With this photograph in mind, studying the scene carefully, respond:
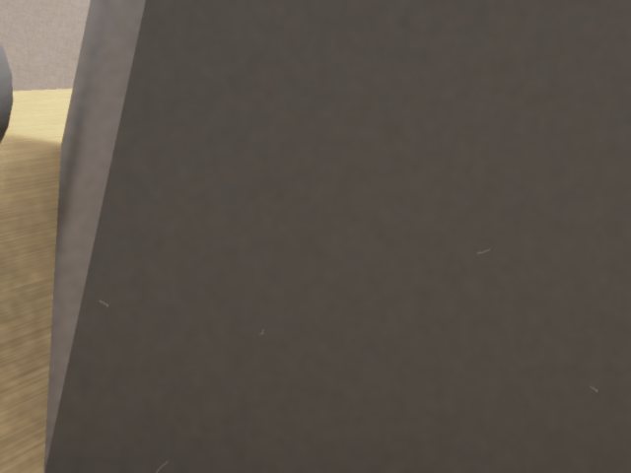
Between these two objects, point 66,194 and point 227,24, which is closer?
point 227,24

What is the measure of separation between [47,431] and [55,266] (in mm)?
108

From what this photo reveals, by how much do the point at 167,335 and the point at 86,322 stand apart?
14mm

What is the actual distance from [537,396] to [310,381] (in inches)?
1.76

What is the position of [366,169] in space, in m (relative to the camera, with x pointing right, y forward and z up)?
(0.009, 0.215, 0.012)

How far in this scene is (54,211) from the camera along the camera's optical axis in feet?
1.303

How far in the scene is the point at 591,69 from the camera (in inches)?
8.56

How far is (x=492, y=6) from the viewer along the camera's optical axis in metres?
0.211

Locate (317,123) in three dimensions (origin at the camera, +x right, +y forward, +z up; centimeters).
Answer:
(0.0, 21.1, 1.9)

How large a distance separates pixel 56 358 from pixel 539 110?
0.358ft

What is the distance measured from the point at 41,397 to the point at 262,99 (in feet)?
0.285

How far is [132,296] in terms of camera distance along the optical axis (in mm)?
213

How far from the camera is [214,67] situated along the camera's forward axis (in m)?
0.205

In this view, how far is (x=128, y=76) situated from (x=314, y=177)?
0.119 feet

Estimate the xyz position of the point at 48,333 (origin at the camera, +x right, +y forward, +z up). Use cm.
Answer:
(-6.3, 29.0, -2.3)

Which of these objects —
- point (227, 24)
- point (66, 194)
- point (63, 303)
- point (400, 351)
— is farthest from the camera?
point (66, 194)

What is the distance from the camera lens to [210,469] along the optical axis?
0.225 metres

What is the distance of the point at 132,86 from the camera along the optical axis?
203 mm

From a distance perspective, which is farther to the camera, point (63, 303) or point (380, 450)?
point (63, 303)

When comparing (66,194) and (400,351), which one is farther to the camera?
(66,194)

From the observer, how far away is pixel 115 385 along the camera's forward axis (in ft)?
0.712

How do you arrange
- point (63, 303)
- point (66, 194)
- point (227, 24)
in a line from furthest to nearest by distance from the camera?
1. point (66, 194)
2. point (63, 303)
3. point (227, 24)

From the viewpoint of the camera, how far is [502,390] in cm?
23.2
